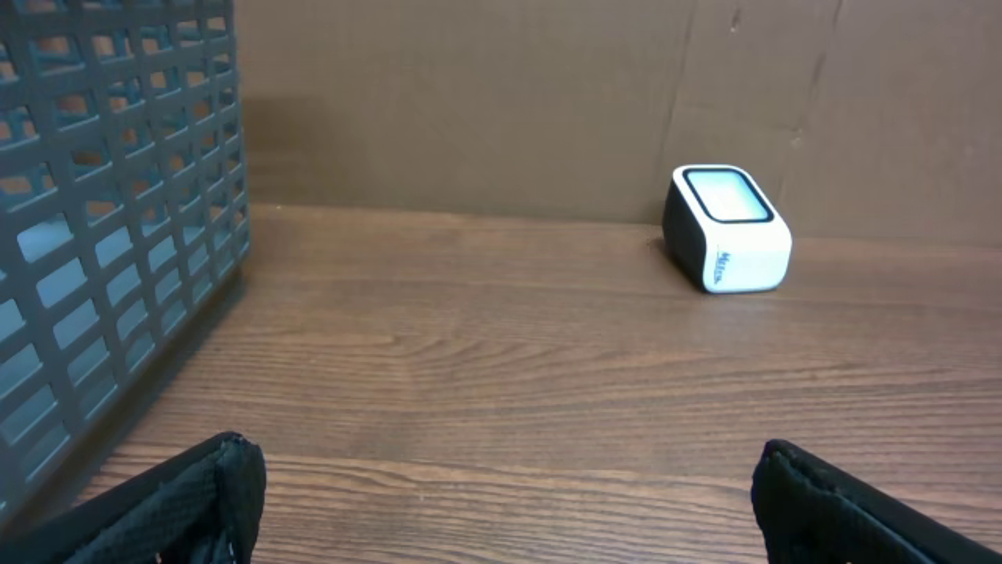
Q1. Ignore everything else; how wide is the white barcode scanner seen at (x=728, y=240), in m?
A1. 0.12 m

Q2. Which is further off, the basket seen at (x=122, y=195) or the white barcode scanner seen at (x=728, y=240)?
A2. the white barcode scanner

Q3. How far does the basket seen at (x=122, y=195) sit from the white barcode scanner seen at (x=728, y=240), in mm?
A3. 451 mm

